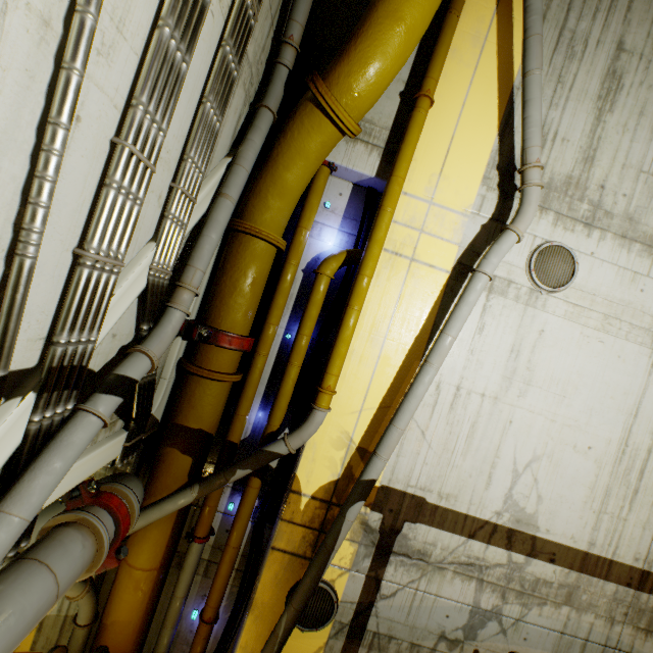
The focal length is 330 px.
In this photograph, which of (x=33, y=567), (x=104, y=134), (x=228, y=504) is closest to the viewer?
(x=104, y=134)

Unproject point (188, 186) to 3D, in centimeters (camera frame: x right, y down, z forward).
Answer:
(-143, -146, 339)

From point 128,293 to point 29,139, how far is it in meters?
1.45

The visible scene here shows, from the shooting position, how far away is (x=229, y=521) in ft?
18.1

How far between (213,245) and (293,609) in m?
5.20

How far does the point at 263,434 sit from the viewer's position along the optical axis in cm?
516

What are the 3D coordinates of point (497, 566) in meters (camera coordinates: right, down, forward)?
(2.77, 3.90, 5.29)

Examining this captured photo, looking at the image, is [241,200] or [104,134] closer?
[104,134]

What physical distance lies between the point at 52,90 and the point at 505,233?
16.3 feet

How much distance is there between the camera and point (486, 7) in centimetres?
514

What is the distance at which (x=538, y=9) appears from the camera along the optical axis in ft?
14.7

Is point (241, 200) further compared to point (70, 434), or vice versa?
point (241, 200)

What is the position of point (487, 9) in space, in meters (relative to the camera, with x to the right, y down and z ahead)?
(2.53, -5.00, 5.15)

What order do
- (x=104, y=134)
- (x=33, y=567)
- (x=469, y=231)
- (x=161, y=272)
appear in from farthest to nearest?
(x=469, y=231) > (x=161, y=272) > (x=33, y=567) > (x=104, y=134)

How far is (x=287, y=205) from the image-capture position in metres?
4.89

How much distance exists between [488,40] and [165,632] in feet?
34.7

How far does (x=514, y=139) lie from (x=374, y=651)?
8.47 metres

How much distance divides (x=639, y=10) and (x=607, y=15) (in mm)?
541

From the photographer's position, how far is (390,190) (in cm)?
471

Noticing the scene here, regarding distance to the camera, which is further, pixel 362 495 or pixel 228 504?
pixel 228 504

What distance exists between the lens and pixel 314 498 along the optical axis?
514 cm

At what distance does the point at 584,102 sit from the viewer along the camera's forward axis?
525 centimetres

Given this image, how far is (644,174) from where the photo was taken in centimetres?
531
